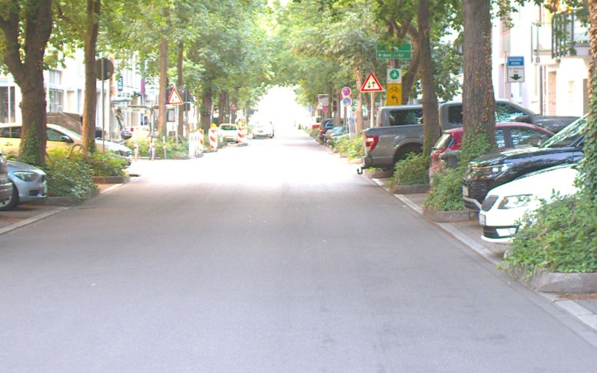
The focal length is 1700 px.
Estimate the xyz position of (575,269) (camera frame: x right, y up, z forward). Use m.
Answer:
(2.53, -0.75, 15.57)

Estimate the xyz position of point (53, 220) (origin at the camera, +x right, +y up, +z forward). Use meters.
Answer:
(-4.10, -0.57, 28.40)

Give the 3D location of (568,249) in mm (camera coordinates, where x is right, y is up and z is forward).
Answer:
(2508, -584, 15827)

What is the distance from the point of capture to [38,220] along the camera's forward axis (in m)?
27.9

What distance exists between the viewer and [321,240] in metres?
22.6

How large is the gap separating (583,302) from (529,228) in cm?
259

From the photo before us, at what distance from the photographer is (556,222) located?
684 inches

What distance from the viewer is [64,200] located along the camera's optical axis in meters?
33.5

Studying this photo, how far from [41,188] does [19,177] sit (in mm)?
2072

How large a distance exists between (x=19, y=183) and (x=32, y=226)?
300 centimetres

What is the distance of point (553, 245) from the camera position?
1591 centimetres

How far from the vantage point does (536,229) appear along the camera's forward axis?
19060 mm

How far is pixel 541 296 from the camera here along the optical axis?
15791mm

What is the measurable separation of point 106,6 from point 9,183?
1707 centimetres

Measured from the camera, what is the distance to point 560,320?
1380cm

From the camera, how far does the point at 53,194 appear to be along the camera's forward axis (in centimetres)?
3166

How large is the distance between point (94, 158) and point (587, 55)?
17.3 metres
